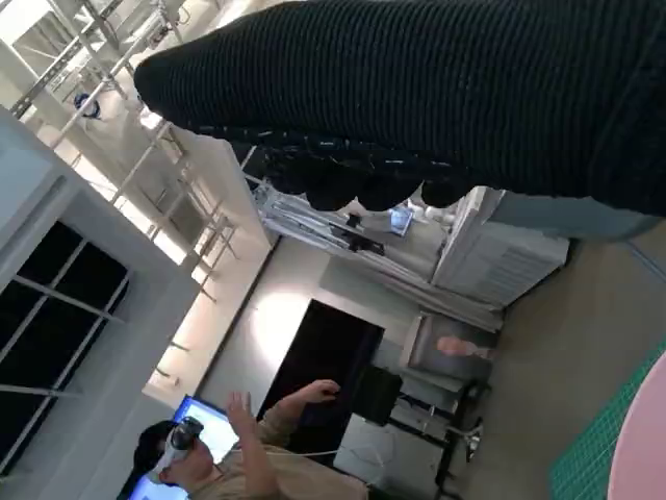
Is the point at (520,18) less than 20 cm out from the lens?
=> Yes
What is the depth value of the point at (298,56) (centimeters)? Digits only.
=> 8
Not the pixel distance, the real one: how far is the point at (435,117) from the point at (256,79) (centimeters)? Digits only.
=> 4
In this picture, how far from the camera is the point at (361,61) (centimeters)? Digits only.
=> 7
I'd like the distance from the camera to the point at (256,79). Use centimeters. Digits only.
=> 8
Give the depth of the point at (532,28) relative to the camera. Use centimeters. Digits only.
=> 6
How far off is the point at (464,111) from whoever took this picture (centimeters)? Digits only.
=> 7
